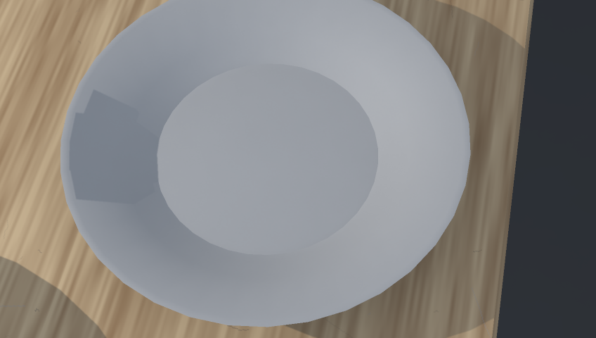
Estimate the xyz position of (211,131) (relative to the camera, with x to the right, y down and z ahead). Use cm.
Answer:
(-3.9, -1.7, 40.7)

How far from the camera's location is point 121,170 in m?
0.39

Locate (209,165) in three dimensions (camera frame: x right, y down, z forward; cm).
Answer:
(-3.9, -0.1, 39.8)

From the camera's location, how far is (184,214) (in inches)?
15.20

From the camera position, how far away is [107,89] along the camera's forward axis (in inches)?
15.90

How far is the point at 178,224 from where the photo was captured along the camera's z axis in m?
0.38

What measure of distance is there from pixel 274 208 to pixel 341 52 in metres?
0.08

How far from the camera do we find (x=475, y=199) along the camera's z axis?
391 mm

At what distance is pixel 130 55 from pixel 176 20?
2.8 cm

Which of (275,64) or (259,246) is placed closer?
(259,246)

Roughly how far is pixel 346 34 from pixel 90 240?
151 millimetres

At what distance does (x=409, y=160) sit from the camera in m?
0.39

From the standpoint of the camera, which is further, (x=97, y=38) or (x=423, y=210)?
(x=97, y=38)

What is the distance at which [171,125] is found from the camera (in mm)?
409

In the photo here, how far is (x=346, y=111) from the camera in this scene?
0.41m

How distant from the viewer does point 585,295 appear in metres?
1.17

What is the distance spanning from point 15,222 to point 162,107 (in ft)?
0.27

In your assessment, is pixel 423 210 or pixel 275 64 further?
pixel 275 64

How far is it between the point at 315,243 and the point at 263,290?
0.03 metres

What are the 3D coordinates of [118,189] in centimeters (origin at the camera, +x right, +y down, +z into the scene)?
(-7.6, 0.9, 38.4)

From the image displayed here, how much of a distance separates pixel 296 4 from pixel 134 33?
7.7 cm
